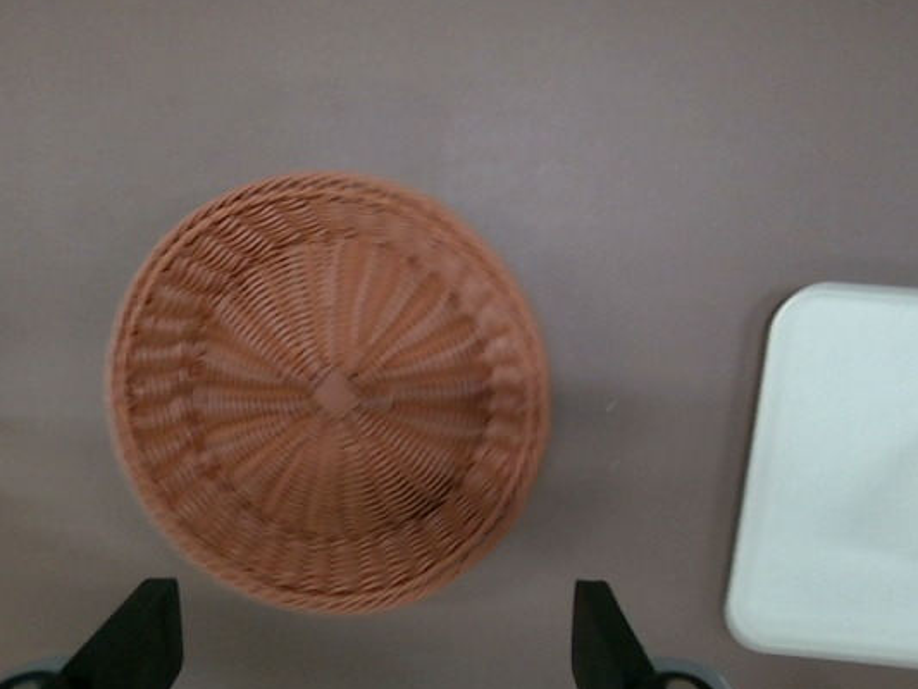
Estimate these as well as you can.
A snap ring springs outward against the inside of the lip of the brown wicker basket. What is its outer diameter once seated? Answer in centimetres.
27.4

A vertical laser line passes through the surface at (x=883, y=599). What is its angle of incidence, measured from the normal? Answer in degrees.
0

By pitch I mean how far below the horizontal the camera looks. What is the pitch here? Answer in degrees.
83

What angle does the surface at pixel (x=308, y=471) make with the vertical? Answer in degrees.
86

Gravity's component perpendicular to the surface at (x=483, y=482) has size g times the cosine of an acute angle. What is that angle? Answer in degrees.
52

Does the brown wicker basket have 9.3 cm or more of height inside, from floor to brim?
No.

